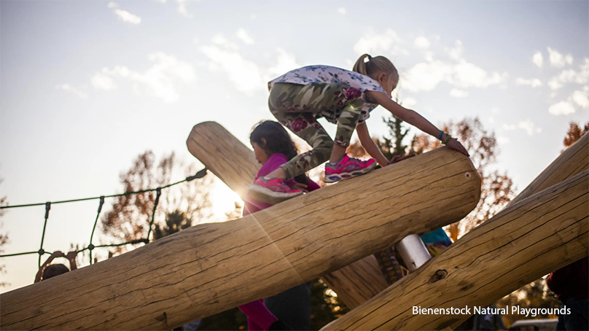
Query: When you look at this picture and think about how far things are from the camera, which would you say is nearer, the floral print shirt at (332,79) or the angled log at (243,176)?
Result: The floral print shirt.
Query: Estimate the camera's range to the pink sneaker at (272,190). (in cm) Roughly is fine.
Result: 172 cm.
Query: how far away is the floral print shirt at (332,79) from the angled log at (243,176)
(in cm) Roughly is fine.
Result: 67 cm.
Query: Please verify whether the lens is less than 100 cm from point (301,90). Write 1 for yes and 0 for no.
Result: 0
